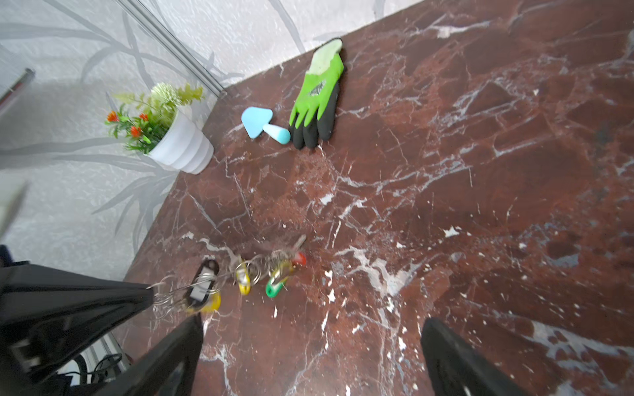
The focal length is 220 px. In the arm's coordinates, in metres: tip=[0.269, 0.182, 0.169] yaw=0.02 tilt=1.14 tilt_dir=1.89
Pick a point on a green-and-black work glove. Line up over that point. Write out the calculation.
Green-and-black work glove: at (311, 121)
Going straight down, the gripper lands at: (399, 341)
Gap right in the image ≈ -0.070 m
Gap up in the image ≈ 0.302 m
Image right, in the arm's axes = (cos(yaw), sin(yaw)) = (cos(0.02), sin(0.02)) = (1.000, 0.020)
Image up, in the arm's axes = (-sin(yaw), cos(yaw)) = (-0.020, 1.000)
Move = gap right × image right + gap up × image up = -0.070 × (1.000, 0.020) + 0.302 × (-0.020, 1.000) = (-0.076, 0.301) m
New position = tip + move = (0.269, 0.182) + (-0.076, 0.301) = (0.193, 0.483) m
Distance to move = √((-0.076)² + 0.301²) = 0.310 m
Lined up to begin with (within 0.02 m)? 0.310 ≥ 0.02, so no
